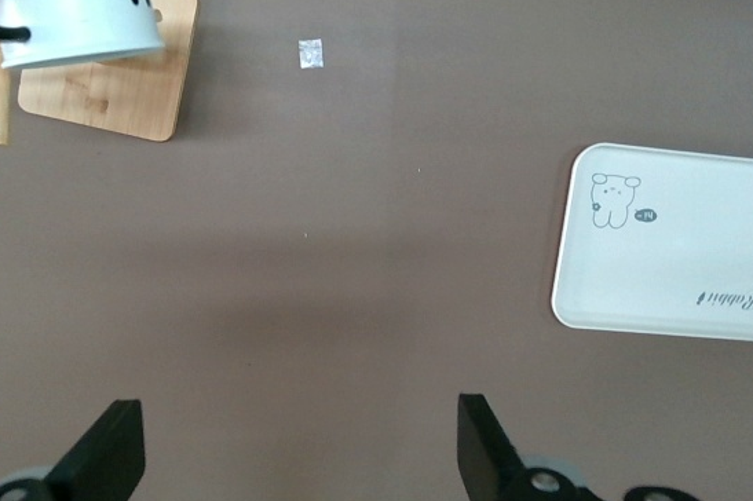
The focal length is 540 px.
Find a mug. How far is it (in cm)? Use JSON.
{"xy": [68, 2], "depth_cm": 28.3}
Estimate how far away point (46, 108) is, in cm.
55.5
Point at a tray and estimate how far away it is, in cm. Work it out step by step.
Location: (668, 241)
Edges: (661, 334), (674, 151)
Span in the image = sqrt((674 - 661)^2 + (334 - 151)^2) = 183 px
Physical span: about 22.1 cm
Distance = focal length * physical span / span in the image = 540 * 22.1 / 183 = 65.2 cm
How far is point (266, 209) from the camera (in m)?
0.593
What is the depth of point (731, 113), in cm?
61.4
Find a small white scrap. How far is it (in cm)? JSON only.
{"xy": [310, 48], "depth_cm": 57.2}
